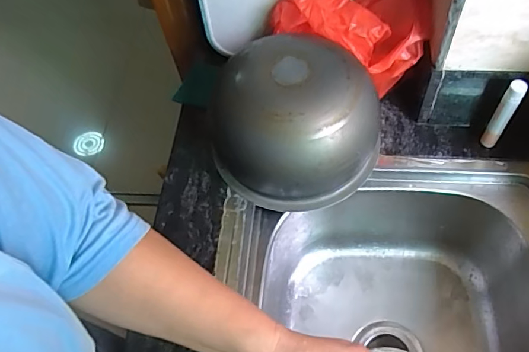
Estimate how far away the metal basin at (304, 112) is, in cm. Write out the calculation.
Opposite edges: (294, 34), (294, 212)
True span ≈ 22.4 cm
Span in the image = 212 - 34 = 178 px
Focal length ≈ 450 px
Distance = focal length × true span / span in the image = 450 × 22.4 / 178 = 56.6 cm
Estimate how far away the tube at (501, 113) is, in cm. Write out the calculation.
Opposite edges: (523, 79), (483, 147)
True span ≈ 10.3 cm
Span in the image = √((523 - 483)² + (147 - 79)²) = 79 px
Distance = focal length × true span / span in the image = 450 × 10.3 / 79 = 58.7 cm
